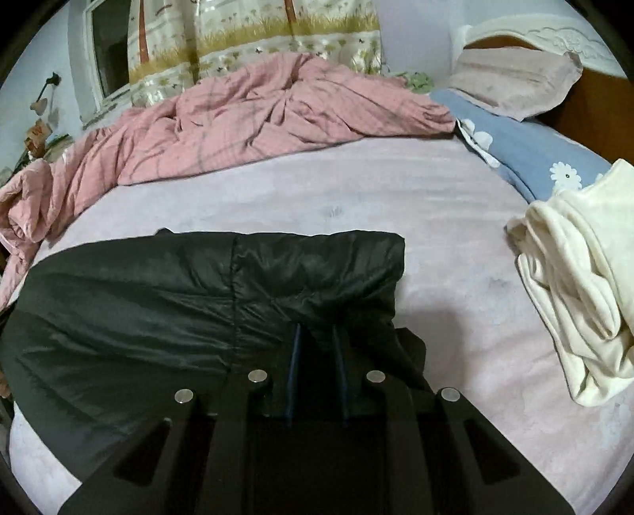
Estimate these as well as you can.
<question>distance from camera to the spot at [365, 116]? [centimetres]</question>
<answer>approximately 38.1 cm</answer>
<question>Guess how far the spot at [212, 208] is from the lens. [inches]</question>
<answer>approximately 12.2 in</answer>
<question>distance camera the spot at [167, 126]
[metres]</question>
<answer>approximately 0.455 m</answer>
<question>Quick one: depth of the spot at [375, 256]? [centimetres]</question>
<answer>approximately 13.3 cm</answer>
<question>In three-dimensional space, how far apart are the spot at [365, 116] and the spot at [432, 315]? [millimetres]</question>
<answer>approximately 384 mm</answer>
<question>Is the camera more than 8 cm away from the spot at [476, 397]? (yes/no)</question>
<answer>yes</answer>
